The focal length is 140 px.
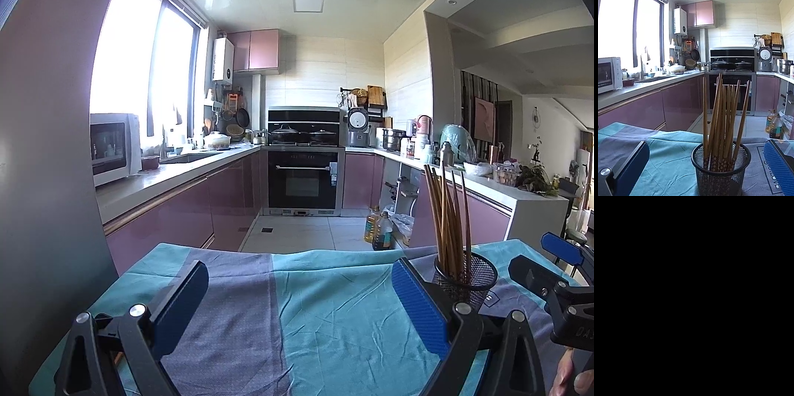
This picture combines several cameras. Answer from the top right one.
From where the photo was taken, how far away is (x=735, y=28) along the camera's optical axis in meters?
2.631

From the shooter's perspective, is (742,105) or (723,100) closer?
(723,100)

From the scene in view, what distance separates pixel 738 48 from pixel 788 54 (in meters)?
1.010

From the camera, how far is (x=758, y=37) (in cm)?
248.3

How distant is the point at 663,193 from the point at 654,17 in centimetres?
259.0

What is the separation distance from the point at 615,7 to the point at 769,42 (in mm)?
2723

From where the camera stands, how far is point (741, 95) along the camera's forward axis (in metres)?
2.408

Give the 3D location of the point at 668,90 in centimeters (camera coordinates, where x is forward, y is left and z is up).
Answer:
(136.5, 27.0, 7.0)

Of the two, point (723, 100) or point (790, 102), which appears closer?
point (723, 100)

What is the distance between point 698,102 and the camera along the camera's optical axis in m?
2.331

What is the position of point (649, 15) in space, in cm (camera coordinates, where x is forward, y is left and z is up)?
(196.0, 79.8, 136.0)

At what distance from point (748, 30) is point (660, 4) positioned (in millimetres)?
1840

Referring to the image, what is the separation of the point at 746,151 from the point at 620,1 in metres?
2.034

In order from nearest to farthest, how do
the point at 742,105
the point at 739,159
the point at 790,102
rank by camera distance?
1. the point at 739,159
2. the point at 790,102
3. the point at 742,105

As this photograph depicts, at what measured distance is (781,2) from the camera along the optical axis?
1955 mm

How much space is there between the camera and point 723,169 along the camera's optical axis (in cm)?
20.1

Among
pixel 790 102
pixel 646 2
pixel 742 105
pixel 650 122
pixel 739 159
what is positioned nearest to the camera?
pixel 739 159

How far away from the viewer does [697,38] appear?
2.905m

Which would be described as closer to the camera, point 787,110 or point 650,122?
point 650,122

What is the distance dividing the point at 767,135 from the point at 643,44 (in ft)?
7.394

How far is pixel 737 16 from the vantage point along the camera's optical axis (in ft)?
8.329

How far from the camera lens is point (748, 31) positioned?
8.394 feet

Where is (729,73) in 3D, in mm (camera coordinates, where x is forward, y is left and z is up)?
(2376, -569, 433)
